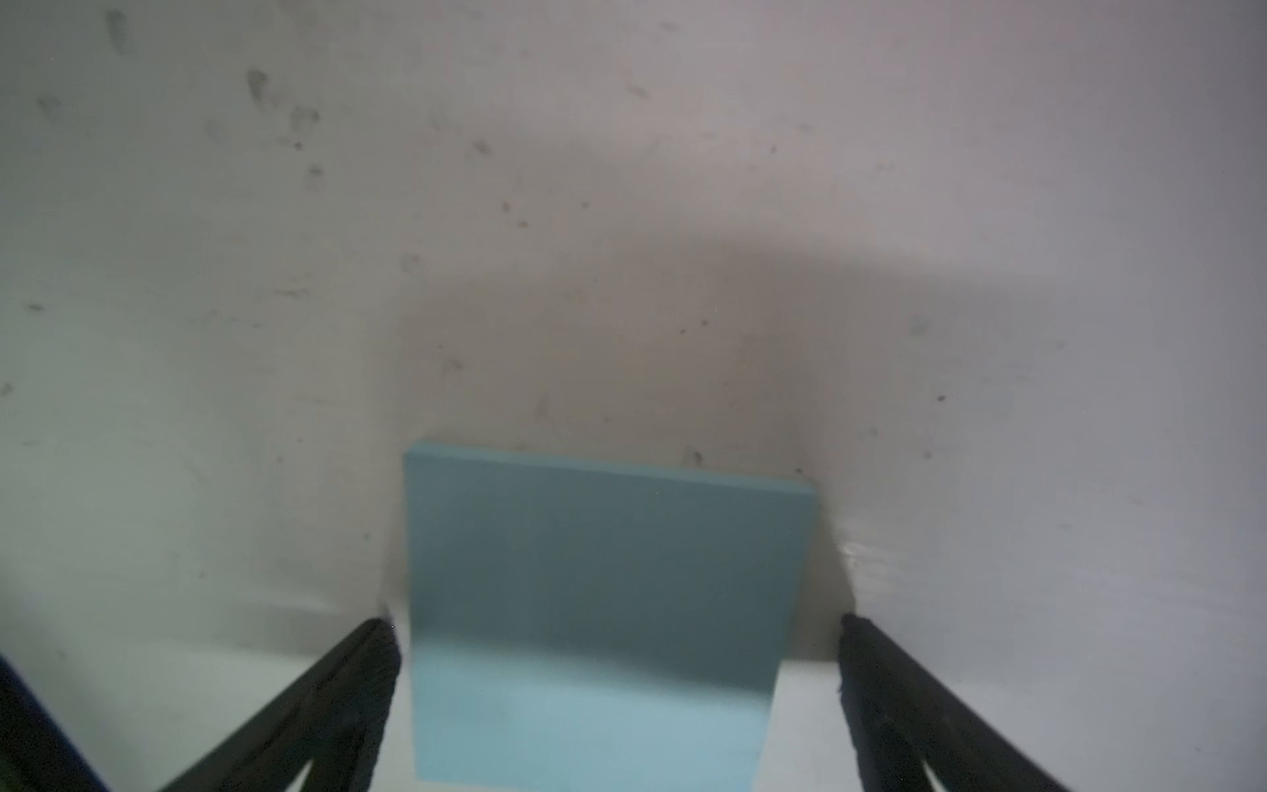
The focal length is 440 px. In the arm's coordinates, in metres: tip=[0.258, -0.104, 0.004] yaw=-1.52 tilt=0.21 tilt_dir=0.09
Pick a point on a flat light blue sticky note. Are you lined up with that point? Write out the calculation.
Flat light blue sticky note: at (604, 548)
Where the gripper would land: (627, 641)
Error right in the picture ≈ -0.005 m
Error up in the picture ≈ 0.024 m
Picture right, in the arm's axes = (cos(yaw), sin(yaw)) = (cos(-1.52), sin(-1.52)) = (0.051, -0.999)
Picture up, in the arm's axes = (-sin(yaw), cos(yaw)) = (0.999, 0.051)
Move = error right × picture right + error up × picture up = -0.005 × (0.051, -0.999) + 0.024 × (0.999, 0.051) = (0.024, 0.006) m
Goal = tip + move = (0.258, -0.104) + (0.024, 0.006) = (0.282, -0.098) m
Distance to move = √(0.024² + 0.006²) = 0.025 m
Lined up (within 0.02 m)? 0.025 ≥ 0.02, so no
